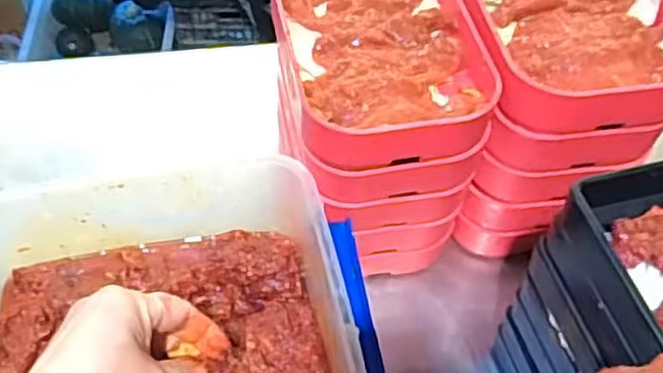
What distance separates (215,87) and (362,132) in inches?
13.90

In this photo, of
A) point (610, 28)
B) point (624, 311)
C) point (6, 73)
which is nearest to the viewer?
point (624, 311)

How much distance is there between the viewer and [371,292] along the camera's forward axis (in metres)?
0.56

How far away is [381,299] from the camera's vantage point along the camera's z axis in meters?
0.56

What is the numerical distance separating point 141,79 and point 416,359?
0.42 m

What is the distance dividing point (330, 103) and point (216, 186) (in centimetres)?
10.3

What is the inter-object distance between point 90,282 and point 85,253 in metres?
0.03

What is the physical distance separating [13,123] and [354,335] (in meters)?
0.44

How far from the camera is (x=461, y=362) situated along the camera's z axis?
0.52m

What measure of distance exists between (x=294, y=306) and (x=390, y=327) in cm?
9.1

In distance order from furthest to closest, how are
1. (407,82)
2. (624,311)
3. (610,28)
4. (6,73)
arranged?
(6,73) → (610,28) → (407,82) → (624,311)

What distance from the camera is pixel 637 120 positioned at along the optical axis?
0.47 metres

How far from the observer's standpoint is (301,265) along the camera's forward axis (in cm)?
51.1

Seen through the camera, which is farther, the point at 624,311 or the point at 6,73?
the point at 6,73

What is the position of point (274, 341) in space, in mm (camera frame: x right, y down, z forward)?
(-40, 105, 464)

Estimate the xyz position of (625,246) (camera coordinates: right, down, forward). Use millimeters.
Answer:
(141, 31, 364)

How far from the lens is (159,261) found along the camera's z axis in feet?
1.69

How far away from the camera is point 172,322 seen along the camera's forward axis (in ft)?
1.18

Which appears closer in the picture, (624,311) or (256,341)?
(624,311)

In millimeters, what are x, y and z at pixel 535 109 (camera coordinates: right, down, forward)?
(121, -45, 452)

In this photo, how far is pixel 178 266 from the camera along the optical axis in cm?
50.8

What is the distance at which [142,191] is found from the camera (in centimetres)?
47.9
